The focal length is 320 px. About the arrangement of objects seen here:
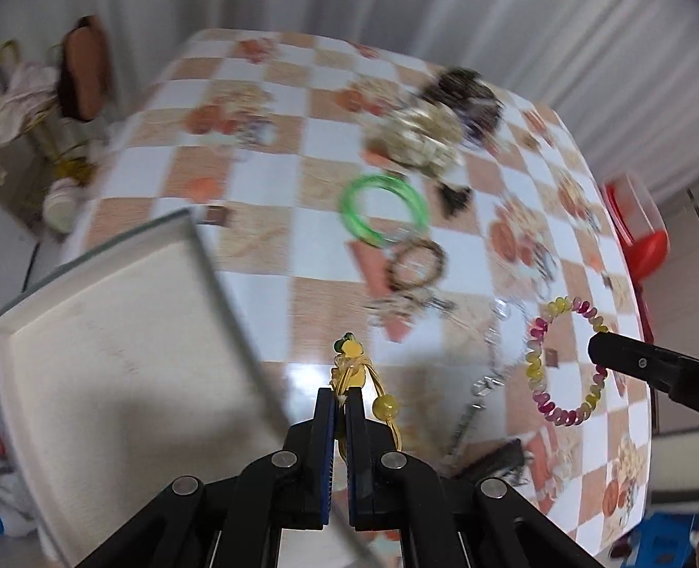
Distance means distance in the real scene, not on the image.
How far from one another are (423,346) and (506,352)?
0.09 meters

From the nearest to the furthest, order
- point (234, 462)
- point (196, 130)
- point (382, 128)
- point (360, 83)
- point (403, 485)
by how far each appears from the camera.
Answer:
1. point (403, 485)
2. point (234, 462)
3. point (196, 130)
4. point (382, 128)
5. point (360, 83)

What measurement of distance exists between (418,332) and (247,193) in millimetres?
190

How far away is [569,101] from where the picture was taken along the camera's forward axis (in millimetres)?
640

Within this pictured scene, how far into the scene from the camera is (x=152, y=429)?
6.70 inches

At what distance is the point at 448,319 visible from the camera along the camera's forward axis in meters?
0.27

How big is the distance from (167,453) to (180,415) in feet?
0.10

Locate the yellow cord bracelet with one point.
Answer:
(358,380)

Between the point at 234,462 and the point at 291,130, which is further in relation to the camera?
the point at 291,130

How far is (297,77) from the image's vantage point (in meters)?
0.36

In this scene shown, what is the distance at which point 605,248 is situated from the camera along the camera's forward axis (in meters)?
0.39

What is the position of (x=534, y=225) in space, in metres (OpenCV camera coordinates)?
(0.234, -0.079, 0.353)

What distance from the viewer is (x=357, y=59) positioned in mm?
413

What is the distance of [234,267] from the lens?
0.24 metres

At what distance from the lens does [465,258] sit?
29.9cm

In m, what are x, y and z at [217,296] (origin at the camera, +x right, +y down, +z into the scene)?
(-0.096, 0.008, 0.217)

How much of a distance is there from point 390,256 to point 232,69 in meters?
0.33

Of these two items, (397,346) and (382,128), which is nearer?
(397,346)
